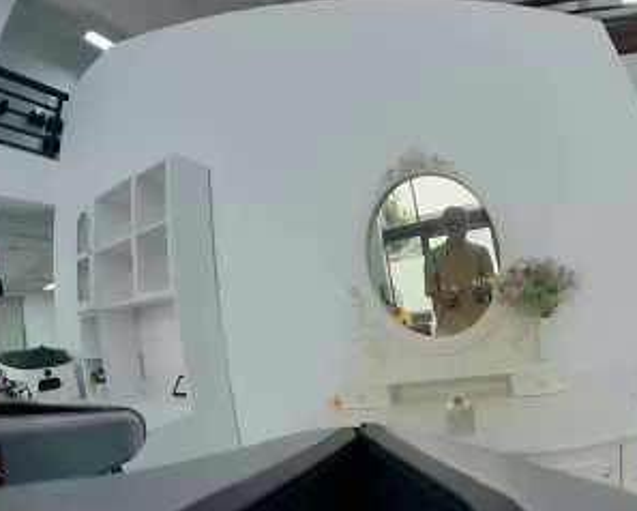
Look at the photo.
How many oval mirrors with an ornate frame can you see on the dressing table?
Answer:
Just one.
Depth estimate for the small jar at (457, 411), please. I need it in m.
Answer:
0.65m
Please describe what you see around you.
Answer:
I'm facing a plain white wall with a white vanity in front of it, which has an ornate oval mirror and some flowers beside it. A person is reflected in the mirror, and to the left there is a tall white shelf unit with open compartments. Dark parts, probably of the gripper or its mount, fill the bottom edge of my view.
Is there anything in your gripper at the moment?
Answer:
No, I can't see anything held in my gripper.
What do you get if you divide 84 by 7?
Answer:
84 divided by 7 is 12.
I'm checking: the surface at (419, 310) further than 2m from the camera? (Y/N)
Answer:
N
